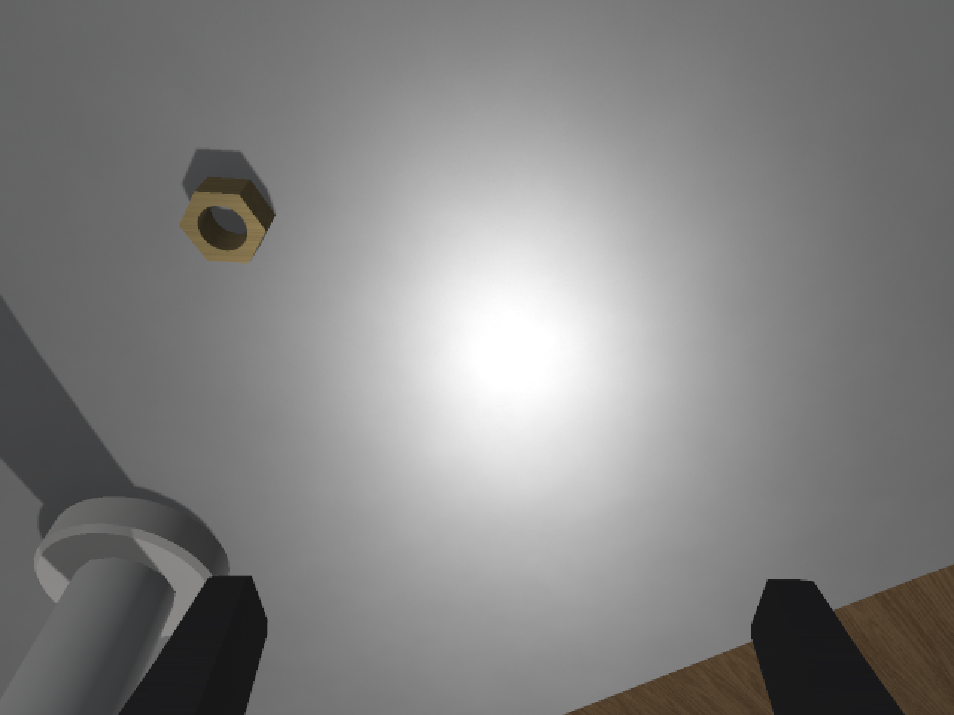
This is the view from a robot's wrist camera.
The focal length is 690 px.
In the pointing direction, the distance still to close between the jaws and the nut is 155 mm.
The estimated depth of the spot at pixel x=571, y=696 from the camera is 434 mm.
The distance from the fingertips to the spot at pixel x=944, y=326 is 244 mm.
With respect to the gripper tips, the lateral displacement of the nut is 102 mm left.
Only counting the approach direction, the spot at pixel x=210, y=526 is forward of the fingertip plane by 158 mm.
